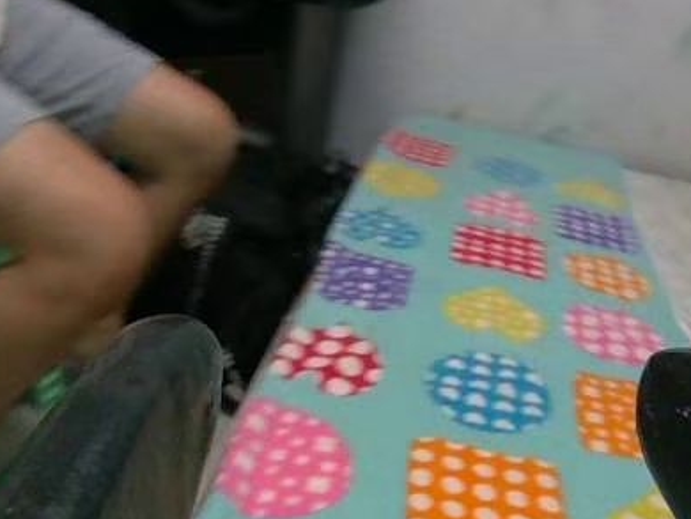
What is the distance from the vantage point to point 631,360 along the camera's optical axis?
0.800 m

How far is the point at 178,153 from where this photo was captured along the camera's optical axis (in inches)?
37.42

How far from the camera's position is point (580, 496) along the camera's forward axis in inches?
23.05

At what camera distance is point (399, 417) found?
2.118 ft

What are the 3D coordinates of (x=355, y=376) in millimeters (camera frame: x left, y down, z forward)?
(-10, 114, 690)

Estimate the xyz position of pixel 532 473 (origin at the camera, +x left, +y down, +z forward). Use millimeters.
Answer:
(-162, 187, 605)

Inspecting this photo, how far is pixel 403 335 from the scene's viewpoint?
770mm

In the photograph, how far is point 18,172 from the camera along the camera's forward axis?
67.9 centimetres

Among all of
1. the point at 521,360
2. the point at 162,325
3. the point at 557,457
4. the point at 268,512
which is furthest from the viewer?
the point at 521,360

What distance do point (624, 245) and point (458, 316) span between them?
1.347 ft

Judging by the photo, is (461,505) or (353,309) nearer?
(461,505)

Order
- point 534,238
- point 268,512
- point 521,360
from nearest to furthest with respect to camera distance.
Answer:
point 268,512 → point 521,360 → point 534,238

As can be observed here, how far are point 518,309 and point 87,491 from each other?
839mm

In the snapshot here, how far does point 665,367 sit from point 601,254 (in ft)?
3.328

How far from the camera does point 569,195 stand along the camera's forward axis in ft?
4.060

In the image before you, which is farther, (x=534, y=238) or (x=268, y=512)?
(x=534, y=238)

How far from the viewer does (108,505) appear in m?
0.062

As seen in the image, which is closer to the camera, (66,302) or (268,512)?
(268,512)

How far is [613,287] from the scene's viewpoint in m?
0.957

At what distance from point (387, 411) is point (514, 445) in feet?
0.393

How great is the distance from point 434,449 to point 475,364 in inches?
6.02

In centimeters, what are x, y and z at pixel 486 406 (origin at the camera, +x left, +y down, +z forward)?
(-13.6, 14.3, 68.2)

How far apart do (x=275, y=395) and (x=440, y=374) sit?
6.89 inches
